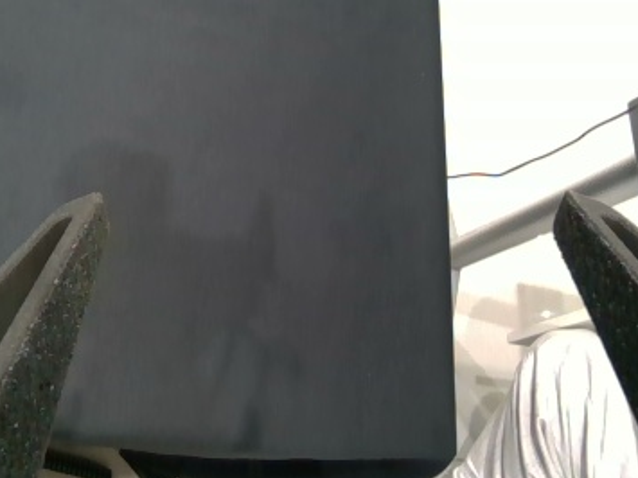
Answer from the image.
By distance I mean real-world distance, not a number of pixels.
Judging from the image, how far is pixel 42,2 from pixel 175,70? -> About 9.5 centimeters.
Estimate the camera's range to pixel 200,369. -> About 34.4 centimeters.
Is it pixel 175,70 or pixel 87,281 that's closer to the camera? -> Pixel 87,281.
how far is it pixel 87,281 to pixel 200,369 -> About 24.6 centimeters.
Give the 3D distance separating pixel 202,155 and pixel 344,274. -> About 12.5 centimeters.
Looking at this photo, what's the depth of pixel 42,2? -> About 36.7 centimeters.
